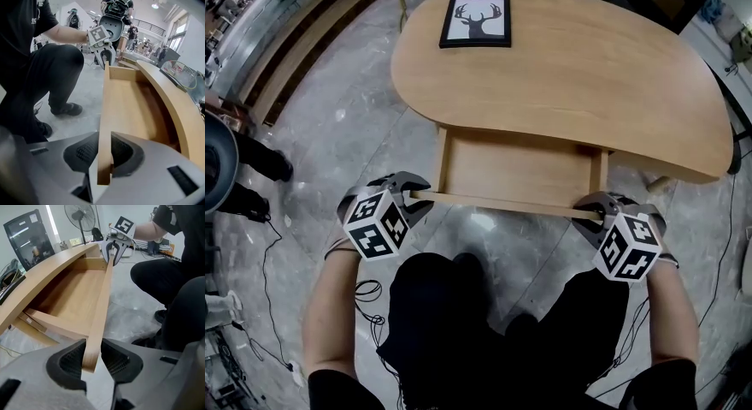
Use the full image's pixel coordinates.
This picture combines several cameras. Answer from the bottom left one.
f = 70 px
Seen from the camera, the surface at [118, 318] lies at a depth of 0.565 meters.
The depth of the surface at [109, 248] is 0.262 meters.
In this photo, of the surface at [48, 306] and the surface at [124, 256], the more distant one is the surface at [124, 256].
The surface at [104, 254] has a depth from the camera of 0.244 meters.
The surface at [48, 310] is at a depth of 0.153 meters.
